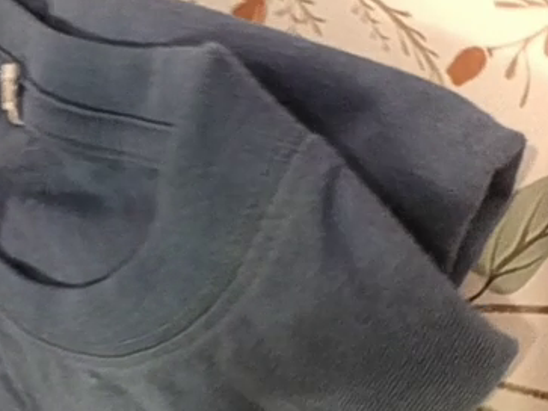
<question>Which of the collar at <163, 302> and point <465, 234> is the camera farther from?</question>
<answer>collar at <163, 302></answer>
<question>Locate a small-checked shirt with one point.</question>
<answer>Not found.</answer>
